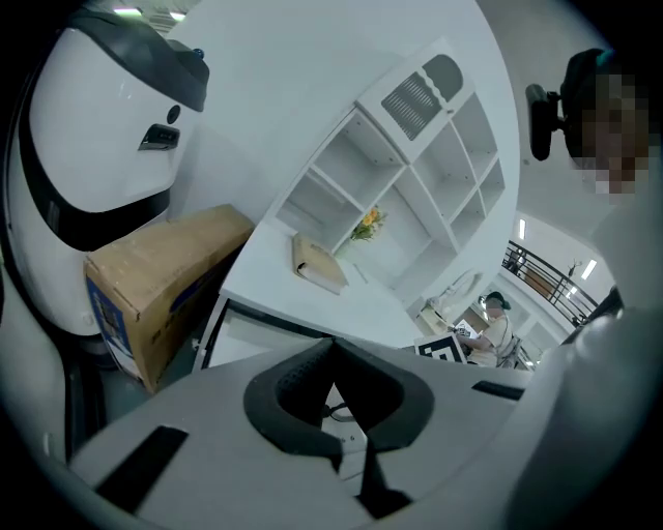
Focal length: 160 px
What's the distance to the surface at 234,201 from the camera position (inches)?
26 inches

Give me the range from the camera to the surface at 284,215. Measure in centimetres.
75 centimetres

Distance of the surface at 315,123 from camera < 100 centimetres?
yes

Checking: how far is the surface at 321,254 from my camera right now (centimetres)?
54 centimetres

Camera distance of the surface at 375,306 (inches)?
25 inches

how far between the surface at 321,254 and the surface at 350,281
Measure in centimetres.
22 centimetres

